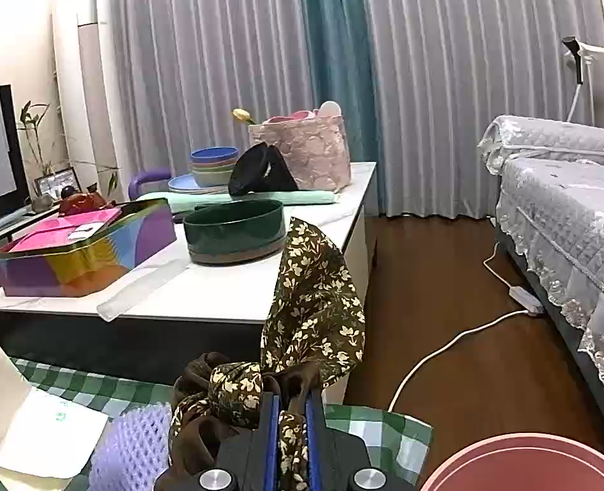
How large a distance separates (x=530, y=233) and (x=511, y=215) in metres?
0.231

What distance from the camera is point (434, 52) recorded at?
1.844 m

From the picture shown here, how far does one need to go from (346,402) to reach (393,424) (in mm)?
488

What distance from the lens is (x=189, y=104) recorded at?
86.78 inches

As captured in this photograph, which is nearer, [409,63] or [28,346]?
[28,346]

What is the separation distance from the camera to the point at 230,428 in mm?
116

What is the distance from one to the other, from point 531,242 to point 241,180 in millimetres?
888

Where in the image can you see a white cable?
(468, 332)

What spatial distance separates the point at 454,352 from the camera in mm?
932

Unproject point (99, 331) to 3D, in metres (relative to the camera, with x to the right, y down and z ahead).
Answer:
(-0.243, 0.096, 0.417)

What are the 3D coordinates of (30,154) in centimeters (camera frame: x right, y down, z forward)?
(-138.5, -53.4, 164.2)

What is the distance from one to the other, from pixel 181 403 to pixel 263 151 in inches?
27.93

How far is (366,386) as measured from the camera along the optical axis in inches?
33.42

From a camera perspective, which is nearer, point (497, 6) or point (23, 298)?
point (23, 298)

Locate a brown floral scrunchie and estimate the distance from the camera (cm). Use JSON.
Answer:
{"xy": [310, 300], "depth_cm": 14.4}

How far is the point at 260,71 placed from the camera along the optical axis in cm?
206.9

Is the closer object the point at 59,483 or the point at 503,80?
the point at 59,483

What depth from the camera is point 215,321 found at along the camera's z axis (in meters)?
0.371

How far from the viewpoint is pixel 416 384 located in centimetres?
83.4

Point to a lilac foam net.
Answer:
(129, 469)
